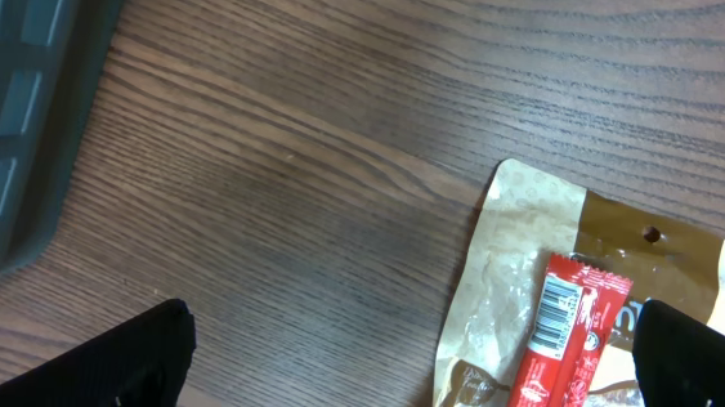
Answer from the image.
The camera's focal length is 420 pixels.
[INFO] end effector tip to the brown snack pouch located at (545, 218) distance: 0.117 m
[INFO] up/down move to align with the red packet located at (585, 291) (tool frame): 0.046 m down
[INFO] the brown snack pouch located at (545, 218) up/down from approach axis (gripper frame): 0.030 m down
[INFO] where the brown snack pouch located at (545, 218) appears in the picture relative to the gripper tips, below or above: above
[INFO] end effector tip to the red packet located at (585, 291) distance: 0.107 m
